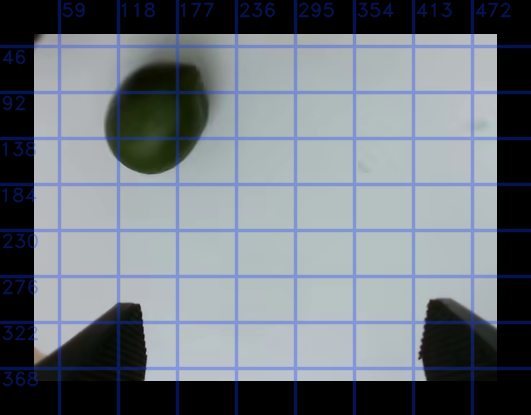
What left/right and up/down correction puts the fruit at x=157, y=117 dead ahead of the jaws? Left 6.3 cm / up 2.9 cm
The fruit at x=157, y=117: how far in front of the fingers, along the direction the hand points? ~13.7 cm
